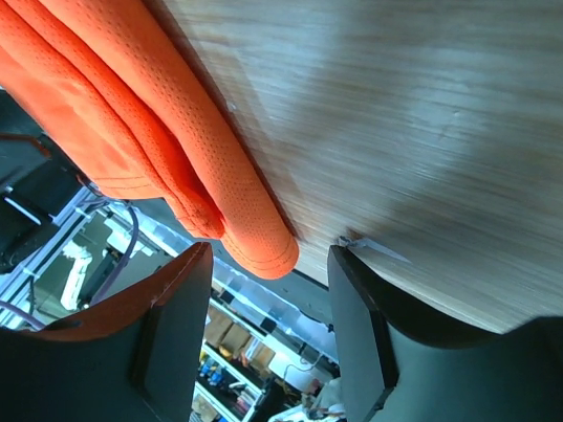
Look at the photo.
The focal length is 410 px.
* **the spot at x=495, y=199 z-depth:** 0.069m
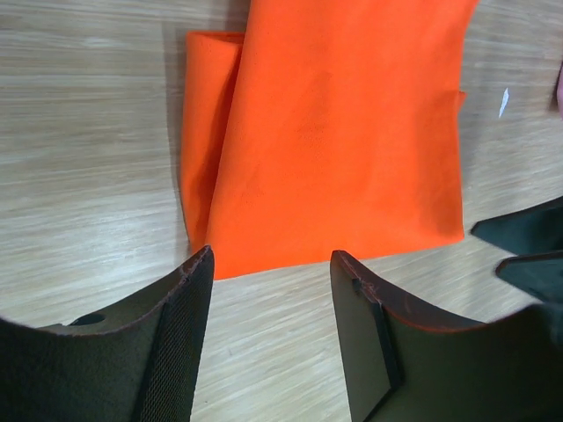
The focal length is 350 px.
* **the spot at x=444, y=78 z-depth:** 0.256m
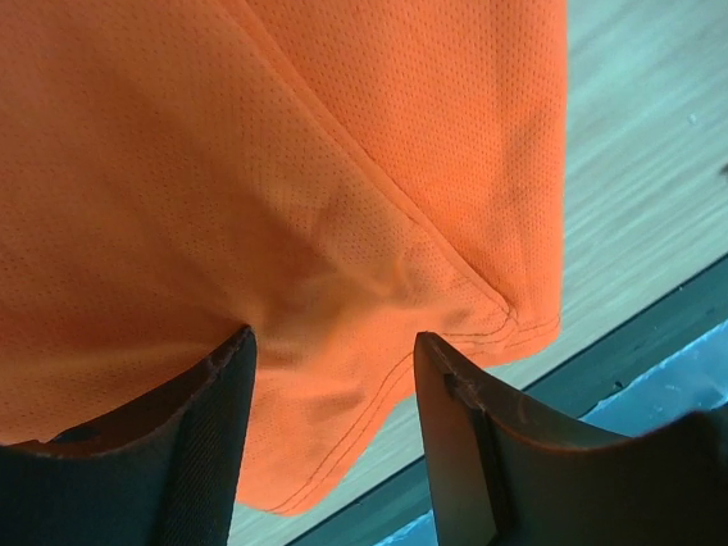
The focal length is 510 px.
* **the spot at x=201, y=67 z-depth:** 0.090m
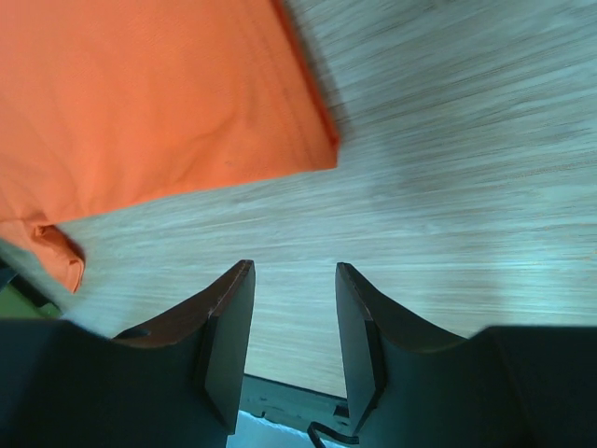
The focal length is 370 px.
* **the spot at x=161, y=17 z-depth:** 0.154m
